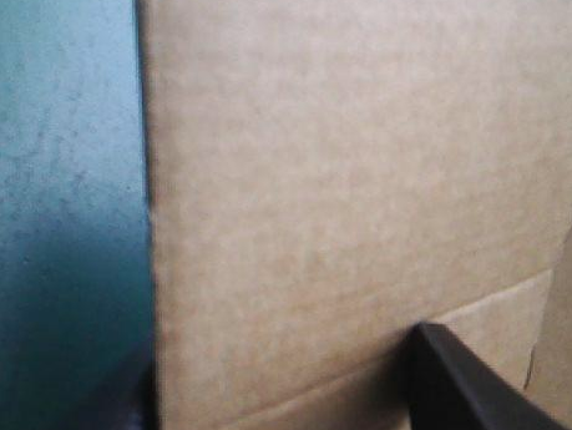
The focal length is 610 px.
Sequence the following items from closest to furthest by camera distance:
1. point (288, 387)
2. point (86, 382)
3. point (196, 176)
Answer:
1. point (196, 176)
2. point (288, 387)
3. point (86, 382)

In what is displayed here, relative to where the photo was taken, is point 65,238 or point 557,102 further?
point 65,238

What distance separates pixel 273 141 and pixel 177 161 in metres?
0.01

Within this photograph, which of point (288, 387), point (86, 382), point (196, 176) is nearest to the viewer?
point (196, 176)

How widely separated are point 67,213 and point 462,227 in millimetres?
212

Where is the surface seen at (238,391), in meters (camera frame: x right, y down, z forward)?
(-0.007, 0.026, 0.090)

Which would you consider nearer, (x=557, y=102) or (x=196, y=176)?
(x=196, y=176)

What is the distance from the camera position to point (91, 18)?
0.31 m

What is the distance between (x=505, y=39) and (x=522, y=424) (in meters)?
0.06

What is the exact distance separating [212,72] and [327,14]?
16mm

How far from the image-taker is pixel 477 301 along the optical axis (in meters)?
0.12

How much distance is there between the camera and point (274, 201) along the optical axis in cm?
8.0

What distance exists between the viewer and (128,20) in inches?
12.42

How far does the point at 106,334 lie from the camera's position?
273 mm

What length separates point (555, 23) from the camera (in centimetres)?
10.1

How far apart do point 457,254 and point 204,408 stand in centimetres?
5.4

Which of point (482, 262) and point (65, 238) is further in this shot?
point (65, 238)

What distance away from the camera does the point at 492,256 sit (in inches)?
4.77

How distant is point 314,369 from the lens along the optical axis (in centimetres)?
9.9

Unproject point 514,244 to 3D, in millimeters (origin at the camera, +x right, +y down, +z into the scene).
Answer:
(46, 6, 125)

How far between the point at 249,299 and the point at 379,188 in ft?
0.08

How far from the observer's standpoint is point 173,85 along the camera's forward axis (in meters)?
0.07

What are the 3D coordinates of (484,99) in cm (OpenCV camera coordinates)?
(3.2, -1.9, 9.9)
